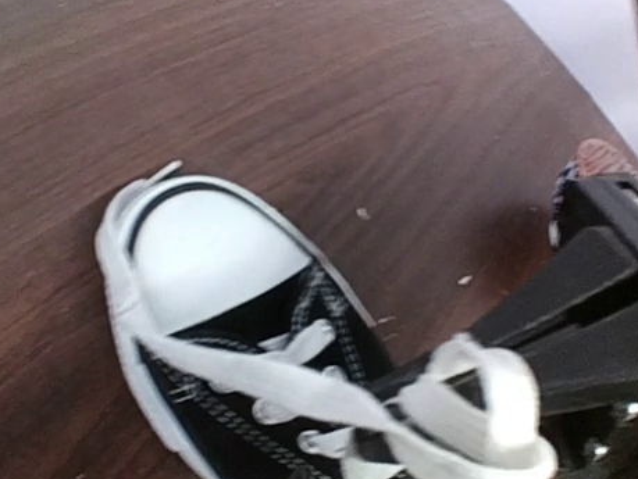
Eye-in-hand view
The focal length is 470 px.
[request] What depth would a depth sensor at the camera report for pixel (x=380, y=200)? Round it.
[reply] 25 centimeters
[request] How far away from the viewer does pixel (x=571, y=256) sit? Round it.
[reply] 10 centimeters
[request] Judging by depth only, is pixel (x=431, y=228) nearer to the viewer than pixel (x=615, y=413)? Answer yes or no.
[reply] no
